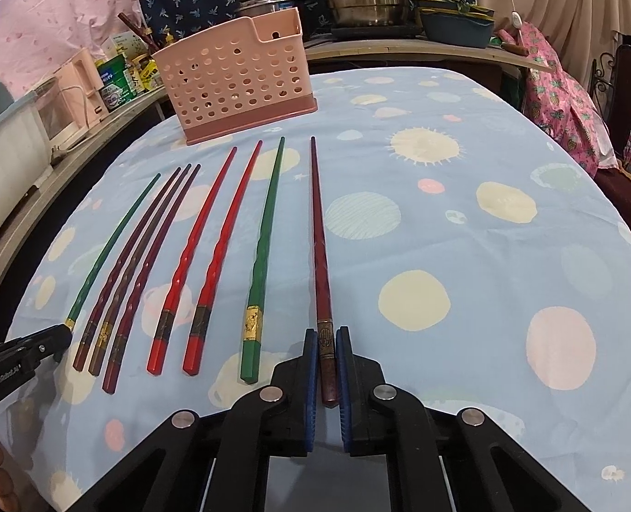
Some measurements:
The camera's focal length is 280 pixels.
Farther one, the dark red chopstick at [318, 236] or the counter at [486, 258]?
the dark red chopstick
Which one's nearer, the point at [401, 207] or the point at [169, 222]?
the point at [401, 207]
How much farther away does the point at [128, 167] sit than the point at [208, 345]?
about 0.227 m
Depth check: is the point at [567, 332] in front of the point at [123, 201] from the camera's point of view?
yes
